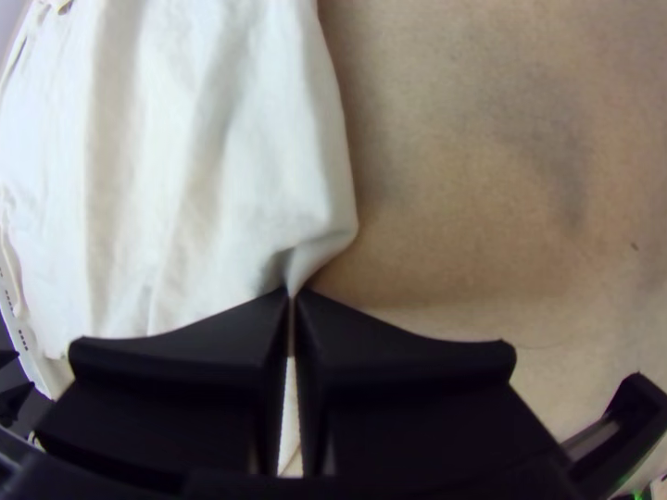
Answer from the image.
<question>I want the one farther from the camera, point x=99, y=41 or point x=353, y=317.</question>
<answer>point x=99, y=41</answer>
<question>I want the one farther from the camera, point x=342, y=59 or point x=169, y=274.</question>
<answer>point x=169, y=274</answer>
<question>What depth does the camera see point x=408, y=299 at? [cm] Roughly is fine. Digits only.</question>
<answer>10</answer>
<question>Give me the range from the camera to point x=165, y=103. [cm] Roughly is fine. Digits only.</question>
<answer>11</answer>
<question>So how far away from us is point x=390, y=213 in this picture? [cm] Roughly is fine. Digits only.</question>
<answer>10</answer>
